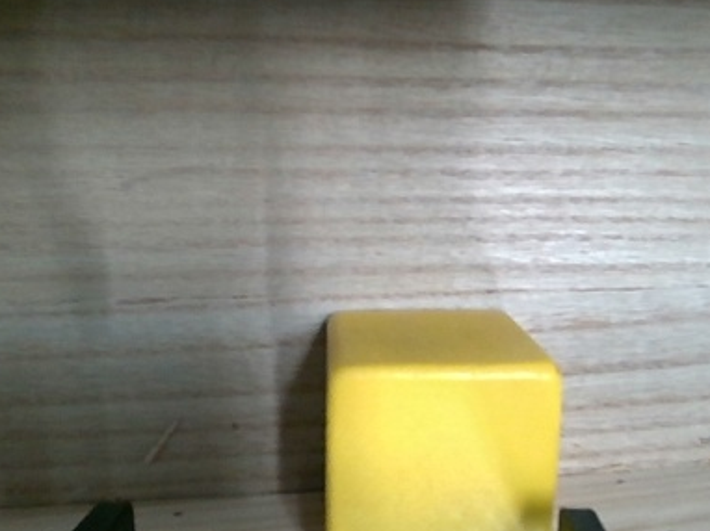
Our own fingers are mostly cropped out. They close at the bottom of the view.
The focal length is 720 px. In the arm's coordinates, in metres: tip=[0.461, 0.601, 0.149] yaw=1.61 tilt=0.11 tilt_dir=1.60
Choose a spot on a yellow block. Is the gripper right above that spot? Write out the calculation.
Yellow block: at (443, 444)
Going straight down, the gripper lands at: (353, 526)
Gap right in the image ≈ 0.019 m
Gap up in the image ≈ 0.023 m
Image right, in the arm's axes = (cos(yaw), sin(yaw)) = (cos(1.61), sin(1.61)) = (-0.039, 0.999)
Image up, in the arm's axes = (-sin(yaw), cos(yaw)) = (-0.999, -0.039)
Move = gap right * image right + gap up * image up = 0.019 * (-0.039, 0.999) + 0.023 * (-0.999, -0.039) = (-0.024, 0.018) m
New position = tip + move = (0.461, 0.601) + (-0.024, 0.018) = (0.437, 0.619) m
Distance to move = sqrt((-0.024)^2 + 0.018^2) = 0.030 m
Lined up (within 0.02 m)? 0.030 >= 0.02, so no
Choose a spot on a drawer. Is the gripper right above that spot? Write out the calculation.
Drawer: at (359, 151)
Going straight down, the gripper lands at: (353, 526)
Gap right in the image ≈ 0.005 m
Gap up in the image ≈ 0.086 m
Image right, in the arm's axes = (cos(yaw), sin(yaw)) = (cos(1.61), sin(1.61)) = (-0.039, 0.999)
Image up, in the arm's axes = (-sin(yaw), cos(yaw)) = (-0.999, -0.039)
Move = gap right * image right + gap up * image up = 0.005 * (-0.039, 0.999) + 0.086 * (-0.999, -0.039) = (-0.086, 0.002) m
New position = tip + move = (0.461, 0.601) + (-0.086, 0.002) = (0.375, 0.603) m
Distance to move = sqrt((-0.086)^2 + 0.002^2) = 0.086 m
Lined up (within 0.02 m)? 0.086 >= 0.02, so no
